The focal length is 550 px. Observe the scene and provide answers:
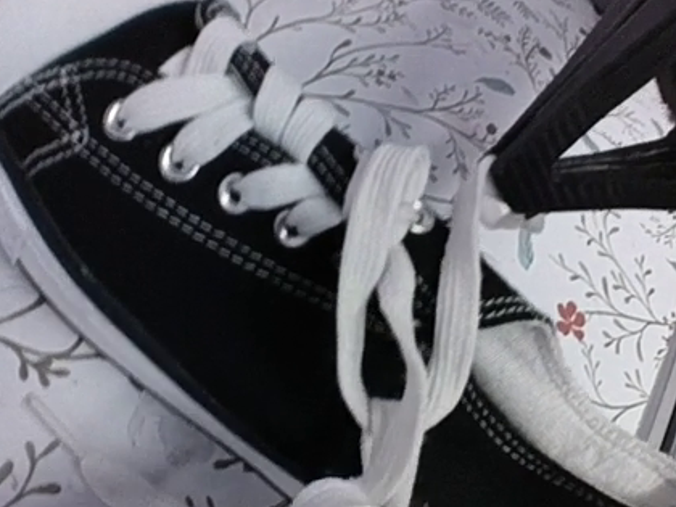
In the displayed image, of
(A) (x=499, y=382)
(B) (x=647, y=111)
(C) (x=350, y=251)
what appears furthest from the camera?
(B) (x=647, y=111)

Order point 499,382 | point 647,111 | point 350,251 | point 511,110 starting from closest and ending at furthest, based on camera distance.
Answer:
point 350,251 → point 499,382 → point 511,110 → point 647,111

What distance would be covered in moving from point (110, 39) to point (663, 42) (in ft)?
0.432

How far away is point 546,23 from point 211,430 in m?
0.329

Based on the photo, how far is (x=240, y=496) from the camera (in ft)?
0.430

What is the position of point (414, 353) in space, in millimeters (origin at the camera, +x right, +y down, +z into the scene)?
(15, 19, 104)

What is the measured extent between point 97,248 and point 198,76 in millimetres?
46

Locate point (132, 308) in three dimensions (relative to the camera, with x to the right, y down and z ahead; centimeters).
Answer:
(-4.5, 1.2, 11.4)

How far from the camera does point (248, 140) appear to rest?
0.125 meters

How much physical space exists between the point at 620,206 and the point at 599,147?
18.1 cm

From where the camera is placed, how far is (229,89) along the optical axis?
12.4 centimetres

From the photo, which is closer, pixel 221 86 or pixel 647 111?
pixel 221 86

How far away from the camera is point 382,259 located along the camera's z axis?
113 mm

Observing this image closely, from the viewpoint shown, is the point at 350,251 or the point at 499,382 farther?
the point at 499,382

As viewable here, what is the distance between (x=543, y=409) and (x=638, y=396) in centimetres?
11.8

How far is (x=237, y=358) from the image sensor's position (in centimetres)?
11.9

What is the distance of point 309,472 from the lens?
11.6 cm

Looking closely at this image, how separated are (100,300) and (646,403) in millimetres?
221

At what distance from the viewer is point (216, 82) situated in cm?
12.3

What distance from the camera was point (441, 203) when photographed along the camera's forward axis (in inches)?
8.14

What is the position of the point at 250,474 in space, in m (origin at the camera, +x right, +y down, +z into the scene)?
(-0.023, 0.057, 0.135)

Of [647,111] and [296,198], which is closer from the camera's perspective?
[296,198]

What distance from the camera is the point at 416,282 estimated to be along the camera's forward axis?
0.378 ft
